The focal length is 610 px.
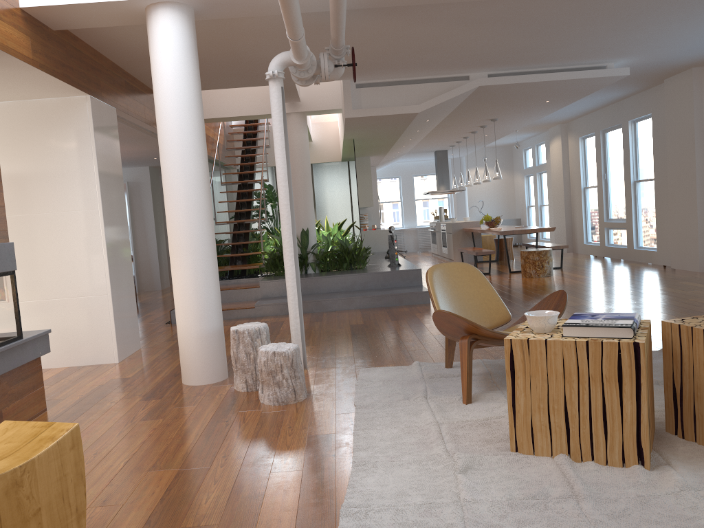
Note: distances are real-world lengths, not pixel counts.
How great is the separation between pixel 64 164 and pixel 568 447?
4.49 metres

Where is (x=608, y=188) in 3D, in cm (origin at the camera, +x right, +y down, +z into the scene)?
(470, -139, 1117)

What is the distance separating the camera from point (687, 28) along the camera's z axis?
239 inches

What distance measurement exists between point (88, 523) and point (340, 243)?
6.43 m

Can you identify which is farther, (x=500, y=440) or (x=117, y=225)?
(x=117, y=225)

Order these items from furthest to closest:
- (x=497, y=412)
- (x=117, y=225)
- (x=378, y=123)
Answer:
(x=378, y=123), (x=117, y=225), (x=497, y=412)

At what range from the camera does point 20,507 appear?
6.33ft

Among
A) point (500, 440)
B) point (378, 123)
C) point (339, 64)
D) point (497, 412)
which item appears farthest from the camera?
point (378, 123)

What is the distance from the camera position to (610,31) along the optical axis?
5953 mm

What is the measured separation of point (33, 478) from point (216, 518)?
0.66 m

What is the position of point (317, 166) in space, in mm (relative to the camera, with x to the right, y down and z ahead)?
(-707, -2022, 12672)

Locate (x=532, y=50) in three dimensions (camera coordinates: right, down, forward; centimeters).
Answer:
(191, -226, 647)

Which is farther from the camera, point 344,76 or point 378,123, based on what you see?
point 378,123

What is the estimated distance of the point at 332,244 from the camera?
875 centimetres

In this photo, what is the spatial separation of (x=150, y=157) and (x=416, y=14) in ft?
21.0

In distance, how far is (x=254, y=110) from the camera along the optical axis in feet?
27.1

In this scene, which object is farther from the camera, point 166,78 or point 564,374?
point 166,78

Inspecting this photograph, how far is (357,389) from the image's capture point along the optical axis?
12.7ft

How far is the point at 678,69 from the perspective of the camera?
8.02 m

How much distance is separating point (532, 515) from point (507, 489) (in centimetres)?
21

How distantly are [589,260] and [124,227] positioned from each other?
27.0 ft

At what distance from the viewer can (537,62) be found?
278 inches

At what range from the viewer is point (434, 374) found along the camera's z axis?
3986 mm
